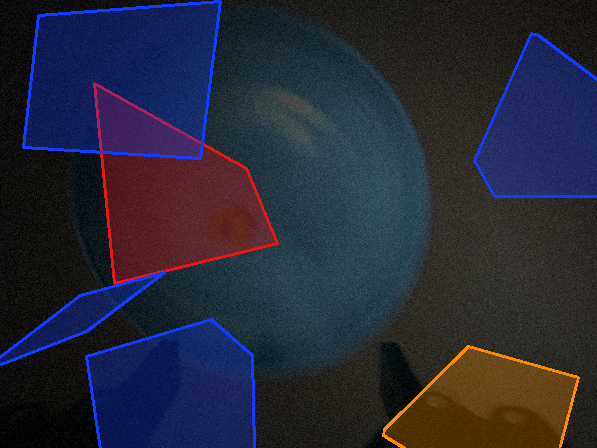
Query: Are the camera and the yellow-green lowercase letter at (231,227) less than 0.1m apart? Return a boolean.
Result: False
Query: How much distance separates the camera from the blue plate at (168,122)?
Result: 0.210m.
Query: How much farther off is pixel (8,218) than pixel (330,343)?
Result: 0.035m.
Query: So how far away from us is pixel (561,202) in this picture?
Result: 0.198m.
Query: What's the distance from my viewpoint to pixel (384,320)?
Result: 0.223m.
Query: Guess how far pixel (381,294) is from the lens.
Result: 0.199m.
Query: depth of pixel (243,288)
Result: 0.224m.
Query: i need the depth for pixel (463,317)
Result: 0.218m.
